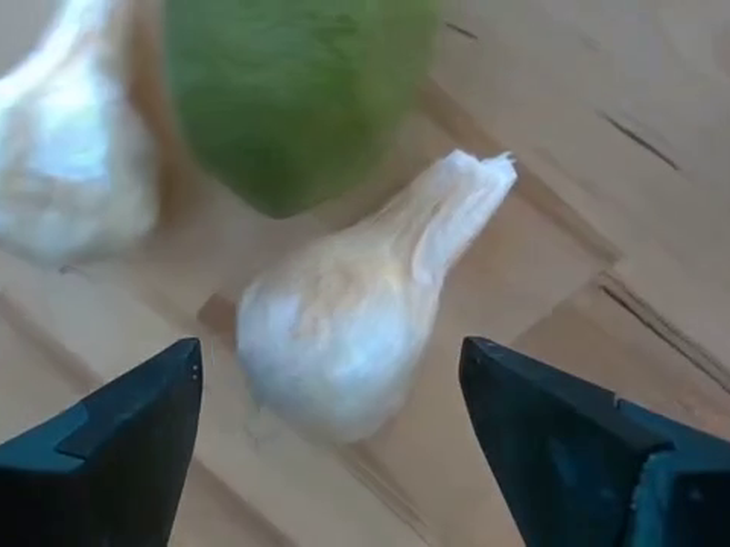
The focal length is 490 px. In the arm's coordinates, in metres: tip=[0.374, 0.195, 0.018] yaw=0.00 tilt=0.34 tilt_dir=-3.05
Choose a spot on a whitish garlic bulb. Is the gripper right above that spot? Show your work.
Whitish garlic bulb: pixel (341, 338)
Where the gripper would land: (341, 357)
Gap right in the image ≈ 0.002 m
Gap up in the image ≈ 0.010 m
Image right, in the arm's axes = (cos(yaw), sin(yaw)) = (cos(0.00), sin(0.00)) = (1.000, 0.000)
Image up, in the arm's axes = (-sin(yaw), cos(yaw)) = (0.000, 1.000)
Move = gap right * image right + gap up * image up = 0.002 * (1.000, 0.000) + 0.010 * (0.000, 1.000) = (0.002, 0.010) m
New position = tip + move = (0.374, 0.195) + (0.002, 0.010) = (0.376, 0.205) m
Distance to move = sqrt(0.002^2 + 0.010^2) = 0.010 m
Lined up (within 0.02 m)? 0.010 < 0.02, so yes
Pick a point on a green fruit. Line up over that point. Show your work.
Green fruit: pixel (288, 88)
Where the gripper would land: (341, 357)
Gap right in the image ≈ -0.007 m
Gap up in the image ≈ 0.056 m
Image right, in the arm's axes = (cos(yaw), sin(yaw)) = (cos(0.00), sin(0.00)) = (1.000, 0.000)
Image up, in the arm's axes = (-sin(yaw), cos(yaw)) = (0.000, 1.000)
Move = gap right * image right + gap up * image up = -0.007 * (1.000, 0.000) + 0.056 * (0.000, 1.000) = (-0.007, 0.056) m
New position = tip + move = (0.374, 0.195) + (-0.007, 0.056) = (0.367, 0.251) m
Distance to move = sqrt((-0.007)^2 + 0.056^2) = 0.056 m
Lined up before the move (within 0.02 m)? 0.056 >= 0.02, so no
